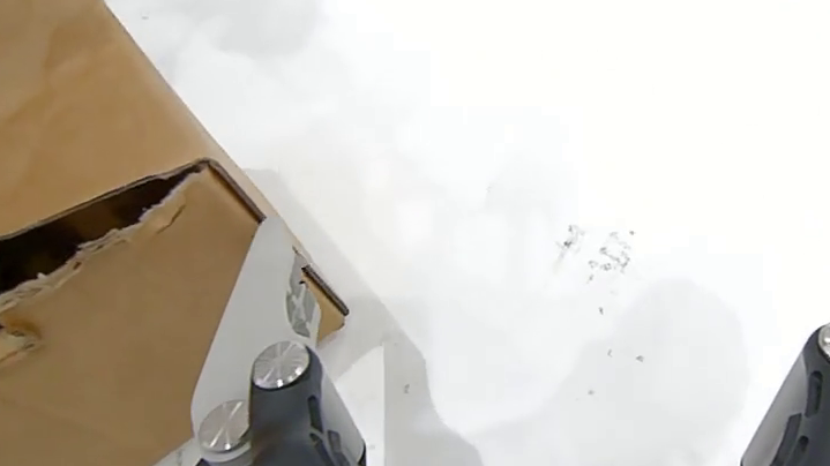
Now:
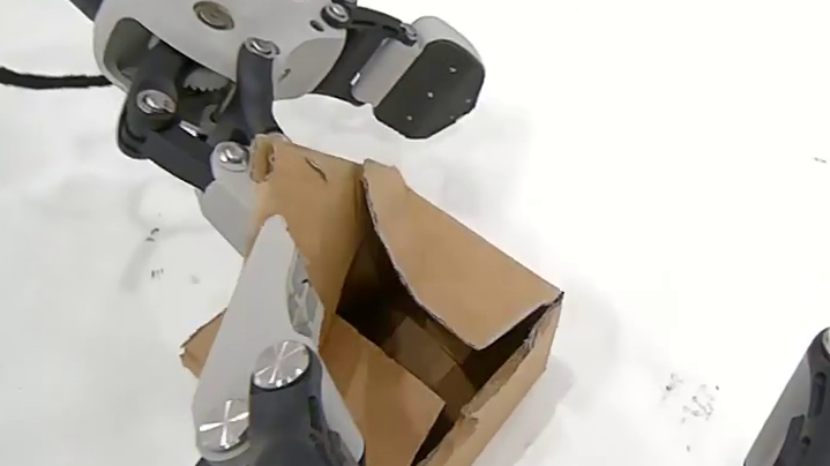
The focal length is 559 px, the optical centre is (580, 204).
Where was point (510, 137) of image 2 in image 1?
[343, 7]
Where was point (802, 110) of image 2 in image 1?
out of view
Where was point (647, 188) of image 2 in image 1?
[519, 32]
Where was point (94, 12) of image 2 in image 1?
out of view
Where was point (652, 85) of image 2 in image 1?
out of view
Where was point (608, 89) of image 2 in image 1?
out of view
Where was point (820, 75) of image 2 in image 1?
out of view
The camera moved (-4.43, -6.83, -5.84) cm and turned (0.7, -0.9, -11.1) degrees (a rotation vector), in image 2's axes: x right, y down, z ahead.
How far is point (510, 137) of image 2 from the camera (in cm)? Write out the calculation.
Same point in image 1: (343, 7)
Lens distortion: small
With the camera's turn undone = (343, 7) rotated by (-0.7, 0.9, 11.1) degrees = (395, -25)
Parallax in y = -25 - 137 = -162 px
Pixels from centre = -25 - 204 = -229 px
Depth = (focal length * move down - pixels from centre * move ahead) / parallax = (559 * (-6.83) - (-229) * (-5.84)) / (-162) = (-3817.97 - 1337.36) / (-162) = -5155.33 / (-162) = 31.8 cm
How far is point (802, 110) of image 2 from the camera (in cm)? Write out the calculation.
Same point in image 1: out of view, so can't triangulate
Depth ≈ 34.5 cm
